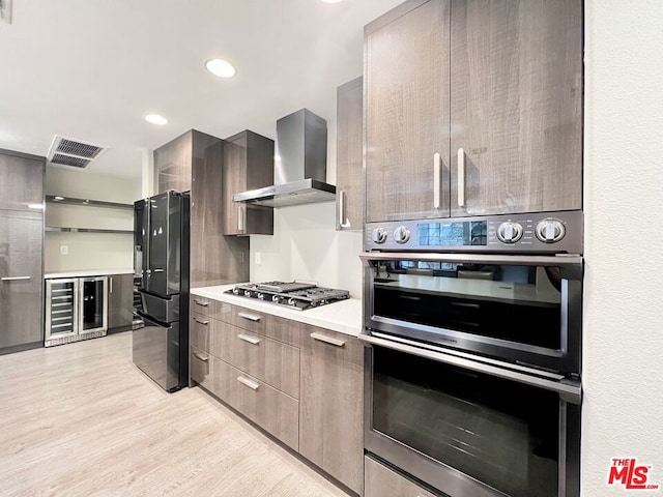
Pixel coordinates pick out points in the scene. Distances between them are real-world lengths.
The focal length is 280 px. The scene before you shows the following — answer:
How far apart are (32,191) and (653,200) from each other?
5.17 metres

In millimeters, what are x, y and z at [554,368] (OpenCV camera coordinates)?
(672, 360, 841)

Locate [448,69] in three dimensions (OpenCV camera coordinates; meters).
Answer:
(0.45, -0.69, 1.08)

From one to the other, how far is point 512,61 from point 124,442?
288cm

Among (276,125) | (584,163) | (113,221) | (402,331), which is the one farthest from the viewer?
(113,221)

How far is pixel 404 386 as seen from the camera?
3.92ft

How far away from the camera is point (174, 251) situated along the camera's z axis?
8.13ft

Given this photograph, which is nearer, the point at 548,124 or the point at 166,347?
the point at 548,124

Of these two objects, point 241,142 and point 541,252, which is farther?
point 241,142

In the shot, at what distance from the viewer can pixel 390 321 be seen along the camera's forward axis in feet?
3.96

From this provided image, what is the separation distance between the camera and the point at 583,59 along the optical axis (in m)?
0.80

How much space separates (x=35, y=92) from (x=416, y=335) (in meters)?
2.98

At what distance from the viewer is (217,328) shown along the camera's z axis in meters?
2.26

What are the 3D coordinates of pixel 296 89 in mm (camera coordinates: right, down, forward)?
(-241, -1106, 1943)

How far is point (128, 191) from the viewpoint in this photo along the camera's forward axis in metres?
4.68

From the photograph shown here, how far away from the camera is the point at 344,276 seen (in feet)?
7.49

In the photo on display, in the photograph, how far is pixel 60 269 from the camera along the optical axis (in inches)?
159

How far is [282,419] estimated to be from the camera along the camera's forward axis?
1728 millimetres

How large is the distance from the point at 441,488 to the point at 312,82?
224 centimetres

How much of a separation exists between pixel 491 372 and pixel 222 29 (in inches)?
76.0

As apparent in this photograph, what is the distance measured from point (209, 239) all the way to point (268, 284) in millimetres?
779

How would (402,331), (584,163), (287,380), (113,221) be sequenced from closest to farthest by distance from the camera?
1. (584,163)
2. (402,331)
3. (287,380)
4. (113,221)

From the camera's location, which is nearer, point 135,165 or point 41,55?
point 41,55
